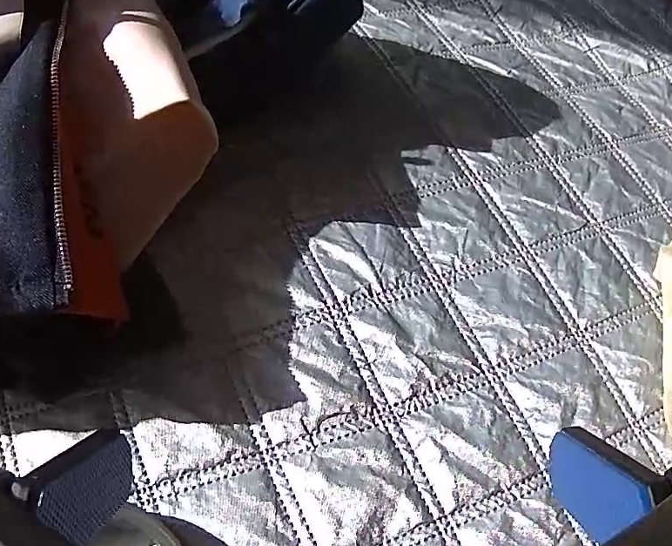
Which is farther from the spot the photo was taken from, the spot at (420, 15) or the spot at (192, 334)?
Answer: spot at (420, 15)
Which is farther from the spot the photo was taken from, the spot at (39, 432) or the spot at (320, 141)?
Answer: spot at (320, 141)
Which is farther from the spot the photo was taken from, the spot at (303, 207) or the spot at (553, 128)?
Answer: spot at (553, 128)
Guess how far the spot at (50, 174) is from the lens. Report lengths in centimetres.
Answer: 24.0
